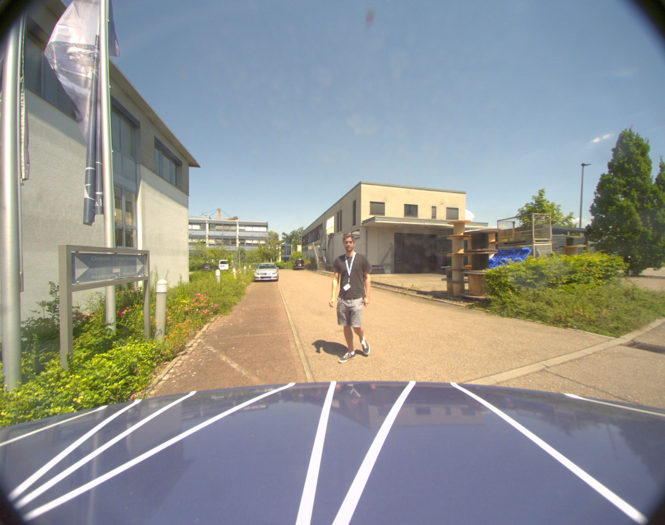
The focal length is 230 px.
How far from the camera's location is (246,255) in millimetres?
38124

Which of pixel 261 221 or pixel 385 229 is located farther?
pixel 261 221

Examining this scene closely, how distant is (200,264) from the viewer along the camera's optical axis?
38.6 meters

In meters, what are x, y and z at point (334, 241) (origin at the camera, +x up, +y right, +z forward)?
(3.31, 0.08, 32.89)

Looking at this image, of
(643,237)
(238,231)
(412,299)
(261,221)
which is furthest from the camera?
(261,221)

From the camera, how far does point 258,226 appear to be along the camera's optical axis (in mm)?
51885

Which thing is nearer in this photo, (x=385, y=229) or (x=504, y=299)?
(x=504, y=299)

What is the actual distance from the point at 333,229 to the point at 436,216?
17.0 meters

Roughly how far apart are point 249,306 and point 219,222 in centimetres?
4750

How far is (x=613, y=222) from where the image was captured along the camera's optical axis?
576 inches

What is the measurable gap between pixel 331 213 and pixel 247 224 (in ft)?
82.7

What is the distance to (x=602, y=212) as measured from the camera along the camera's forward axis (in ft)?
50.6

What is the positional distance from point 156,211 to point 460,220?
2712 centimetres

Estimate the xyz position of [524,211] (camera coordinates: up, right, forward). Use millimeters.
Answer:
(5404, 19167, 23533)

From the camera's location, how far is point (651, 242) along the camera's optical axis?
13651 mm

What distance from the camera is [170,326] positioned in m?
4.59

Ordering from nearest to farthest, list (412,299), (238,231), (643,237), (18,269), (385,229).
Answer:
(18,269) → (412,299) → (643,237) → (385,229) → (238,231)

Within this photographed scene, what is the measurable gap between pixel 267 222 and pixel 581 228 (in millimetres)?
48340

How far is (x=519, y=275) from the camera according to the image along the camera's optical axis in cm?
633

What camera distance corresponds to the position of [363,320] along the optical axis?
328 cm

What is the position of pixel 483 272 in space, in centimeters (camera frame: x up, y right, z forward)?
(-23, 488, 758)

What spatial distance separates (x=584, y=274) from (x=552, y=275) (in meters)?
1.17

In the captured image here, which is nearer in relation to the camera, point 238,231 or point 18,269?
point 18,269
